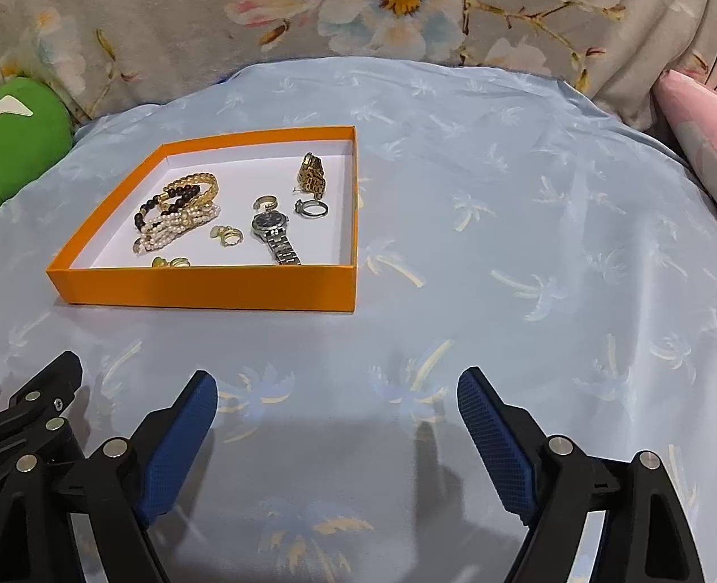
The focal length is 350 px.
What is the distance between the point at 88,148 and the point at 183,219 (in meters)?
0.32

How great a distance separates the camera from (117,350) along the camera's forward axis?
0.16m

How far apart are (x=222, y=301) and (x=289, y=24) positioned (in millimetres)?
465

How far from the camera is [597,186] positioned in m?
0.31

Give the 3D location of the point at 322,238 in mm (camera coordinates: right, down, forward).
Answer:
(-24, -35, 232)

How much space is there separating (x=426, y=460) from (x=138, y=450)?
0.11 meters

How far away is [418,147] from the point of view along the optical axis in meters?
0.34

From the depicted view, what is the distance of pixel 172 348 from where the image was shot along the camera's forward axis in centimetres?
16.6

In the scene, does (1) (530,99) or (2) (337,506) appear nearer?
(2) (337,506)

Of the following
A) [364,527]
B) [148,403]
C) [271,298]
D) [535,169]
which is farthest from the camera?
[535,169]

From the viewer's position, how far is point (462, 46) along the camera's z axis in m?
0.44

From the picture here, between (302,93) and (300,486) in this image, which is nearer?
(300,486)

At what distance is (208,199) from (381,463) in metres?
0.24

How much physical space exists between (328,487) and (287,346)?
73mm

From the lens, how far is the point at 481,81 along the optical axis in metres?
0.43

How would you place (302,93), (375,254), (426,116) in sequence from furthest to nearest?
(302,93)
(426,116)
(375,254)

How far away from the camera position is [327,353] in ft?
0.55

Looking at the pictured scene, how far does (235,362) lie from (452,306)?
11.9cm

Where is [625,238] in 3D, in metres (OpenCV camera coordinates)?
(0.232, -0.043, 0.237)

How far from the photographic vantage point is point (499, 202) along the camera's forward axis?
26.7 centimetres

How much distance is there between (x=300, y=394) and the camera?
15.1 cm

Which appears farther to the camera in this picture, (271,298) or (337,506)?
(271,298)

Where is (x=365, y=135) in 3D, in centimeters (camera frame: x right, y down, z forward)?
(1.0, -17.0, 35.6)
